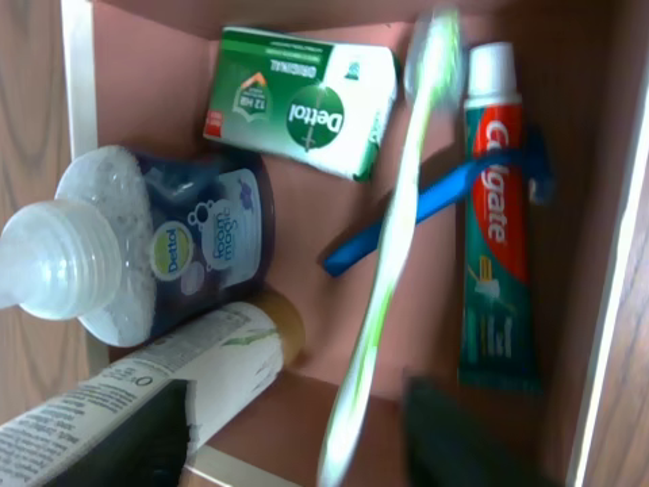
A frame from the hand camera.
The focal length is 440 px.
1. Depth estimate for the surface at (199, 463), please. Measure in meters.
0.176 m
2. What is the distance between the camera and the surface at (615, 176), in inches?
4.5 in
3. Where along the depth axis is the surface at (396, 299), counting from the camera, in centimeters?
22.3 cm
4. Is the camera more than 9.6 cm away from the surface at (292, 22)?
Yes
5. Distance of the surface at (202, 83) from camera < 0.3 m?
Yes
